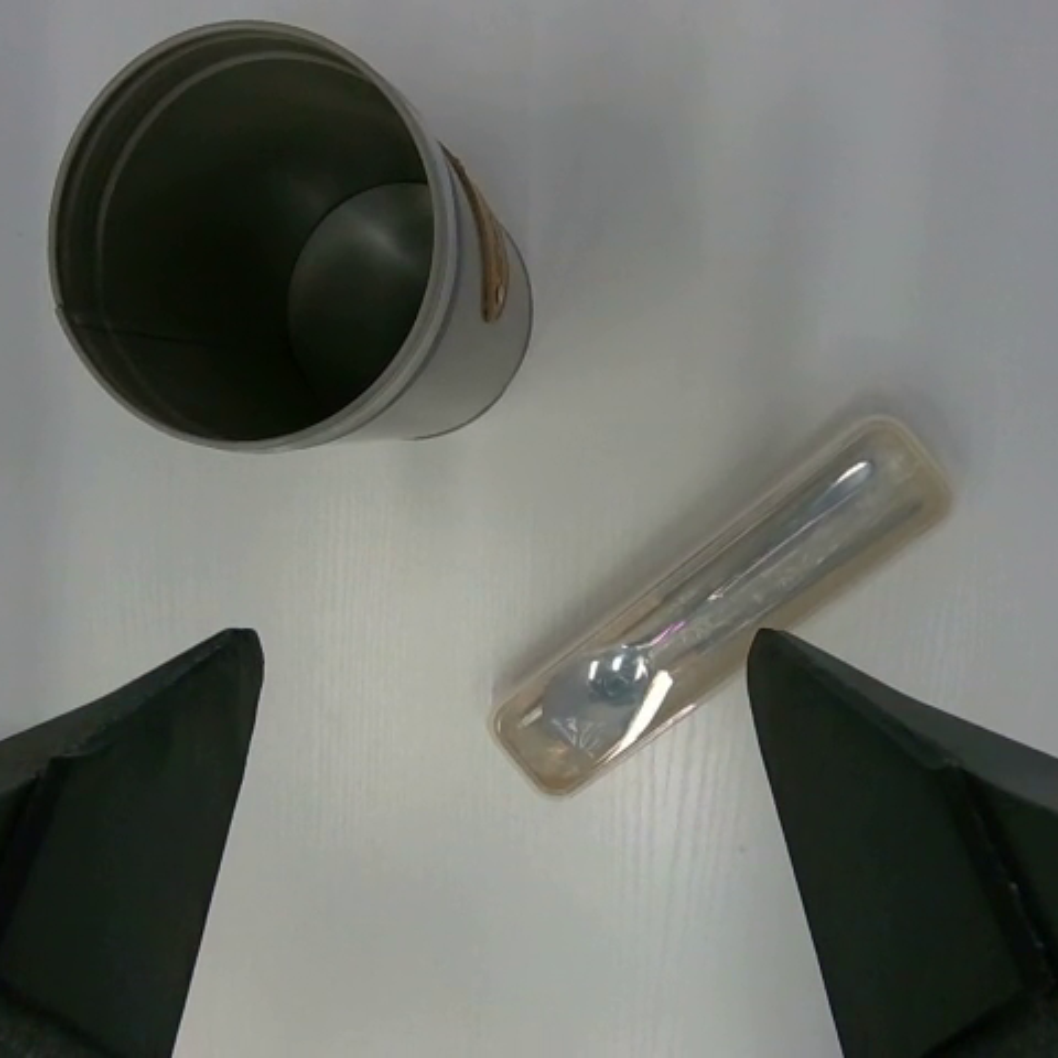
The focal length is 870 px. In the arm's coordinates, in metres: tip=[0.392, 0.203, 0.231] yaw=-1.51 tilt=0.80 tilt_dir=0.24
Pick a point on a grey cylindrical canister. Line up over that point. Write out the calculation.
Grey cylindrical canister: pixel (285, 274)
Going straight down, the gripper lands at: (601, 537)
Offset right in the picture ~ -0.129 m
Offset up in the picture ~ 0.111 m
Picture right, in the arm's axes = (cos(yaw), sin(yaw)) = (cos(-1.51), sin(-1.51)) = (0.061, -0.998)
Picture up, in the arm's axes = (-sin(yaw), cos(yaw)) = (0.998, 0.061)
Move = offset right * picture right + offset up * picture up = -0.129 * (0.061, -0.998) + 0.111 * (0.998, 0.061) = (0.103, 0.136) m
Goal = tip + move = (0.392, 0.203) + (0.103, 0.136) = (0.495, 0.339) m
Length of the move = sqrt(0.103**2 + 0.136**2) = 0.171 m
Already lined up (within 0.02 m)? 0.171 >= 0.02, so no
